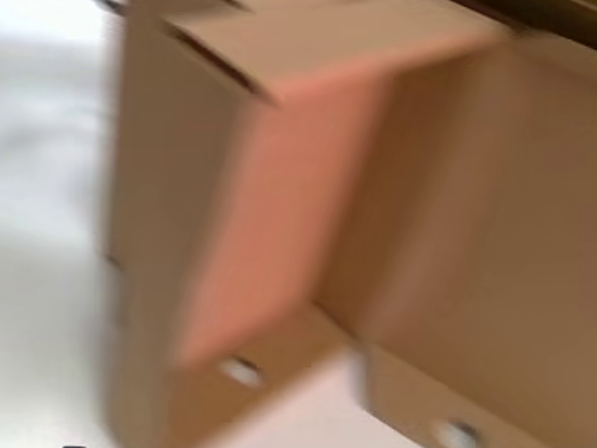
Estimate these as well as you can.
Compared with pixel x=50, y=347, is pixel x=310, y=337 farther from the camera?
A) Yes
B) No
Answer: A
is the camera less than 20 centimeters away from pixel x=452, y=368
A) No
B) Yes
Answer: A
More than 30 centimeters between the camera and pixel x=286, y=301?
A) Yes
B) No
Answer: A
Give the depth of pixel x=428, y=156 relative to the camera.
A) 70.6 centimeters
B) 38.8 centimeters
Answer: B
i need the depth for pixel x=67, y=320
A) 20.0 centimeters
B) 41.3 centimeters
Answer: B
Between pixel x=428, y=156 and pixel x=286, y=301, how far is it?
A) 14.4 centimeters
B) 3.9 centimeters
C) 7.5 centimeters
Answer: A
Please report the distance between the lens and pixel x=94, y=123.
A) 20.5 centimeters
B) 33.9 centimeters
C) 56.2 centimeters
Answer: C
